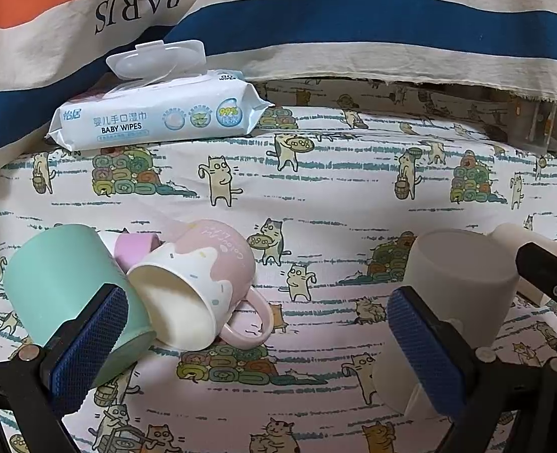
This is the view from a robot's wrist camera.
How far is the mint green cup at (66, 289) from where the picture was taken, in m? 0.150
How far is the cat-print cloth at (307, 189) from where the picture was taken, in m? 0.298
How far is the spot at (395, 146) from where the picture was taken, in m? 0.298
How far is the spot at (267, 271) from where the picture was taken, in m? 0.328
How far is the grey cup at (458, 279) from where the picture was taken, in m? 0.135
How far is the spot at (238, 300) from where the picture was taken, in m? 0.242
